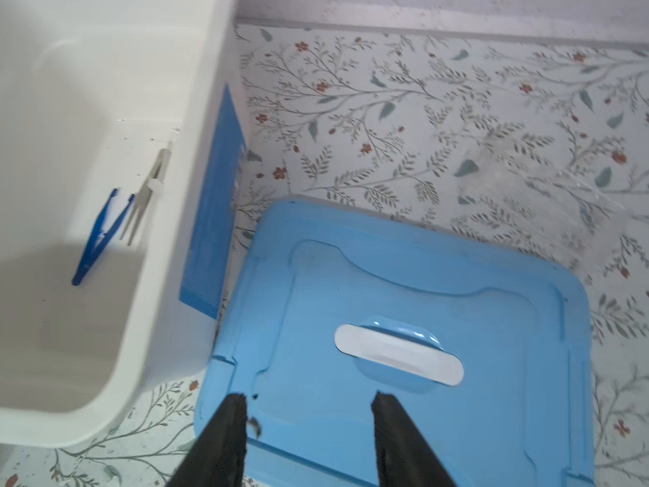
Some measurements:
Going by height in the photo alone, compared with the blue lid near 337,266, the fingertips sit lower.
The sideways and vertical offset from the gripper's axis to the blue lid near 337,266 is 31 millimeters to the right and 93 millimeters down.
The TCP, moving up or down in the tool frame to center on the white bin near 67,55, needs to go 85 millimeters up.
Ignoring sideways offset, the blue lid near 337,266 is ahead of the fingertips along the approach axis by 215 millimeters.
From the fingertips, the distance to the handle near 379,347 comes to 220 millimeters.
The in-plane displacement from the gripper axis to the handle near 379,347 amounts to 67 millimeters to the right and 139 millimeters down.
